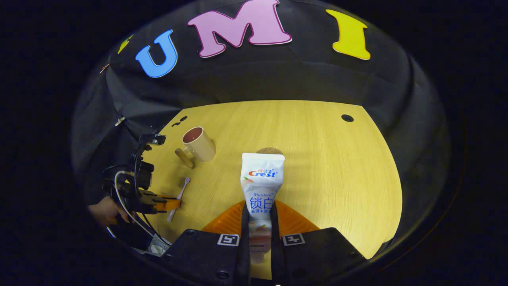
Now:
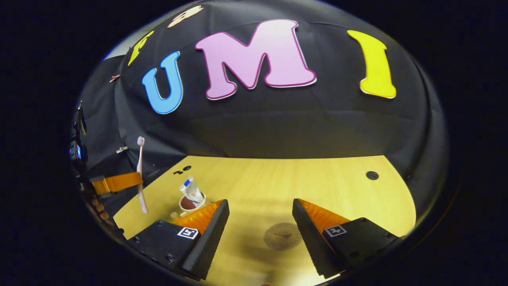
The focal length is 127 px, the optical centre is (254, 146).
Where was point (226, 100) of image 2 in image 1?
[216, 57]
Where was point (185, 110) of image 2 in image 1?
[179, 69]
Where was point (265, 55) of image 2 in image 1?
[249, 24]
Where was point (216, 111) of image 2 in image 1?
[208, 66]
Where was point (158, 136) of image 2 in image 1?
[153, 99]
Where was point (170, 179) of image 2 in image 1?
[169, 131]
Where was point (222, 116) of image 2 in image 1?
[214, 70]
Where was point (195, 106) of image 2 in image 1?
[189, 65]
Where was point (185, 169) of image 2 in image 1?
[182, 119]
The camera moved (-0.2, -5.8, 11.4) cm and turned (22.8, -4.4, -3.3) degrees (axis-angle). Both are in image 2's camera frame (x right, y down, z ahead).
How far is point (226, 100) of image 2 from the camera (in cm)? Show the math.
Match in image 1: (216, 57)
Lens distortion: too large to triangulate
Depth ≈ 41.0 cm
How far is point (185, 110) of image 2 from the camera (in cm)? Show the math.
Match in image 1: (179, 69)
Lens distortion: too large to triangulate
Depth ≈ 47.8 cm
